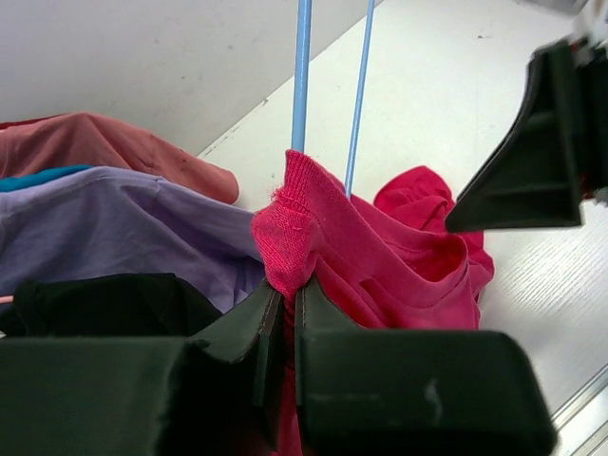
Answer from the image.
Query: The t-shirt @ 379,256 and the point at 507,237: distance?
Result: 37.8cm.
Query: What is the distance between the camera and the t-shirt @ 379,256?
Result: 16.9cm.
Query: How much farther away does the point at 388,99 sit than the point at 507,237?
Result: 18.3cm.
Query: How big is the depth gap between the point at 332,73 and the point at 196,294?
Result: 41.3cm.
Query: Where along the depth axis is the point at 22,75, counting from the camera?
Result: 52.0cm.
Query: distance the point at 118,96 and the point at 332,73
Result: 39.5cm.
Query: Taking depth into account, what's the distance between the point at 22,75 and the point at 388,99?
Result: 56.4cm.
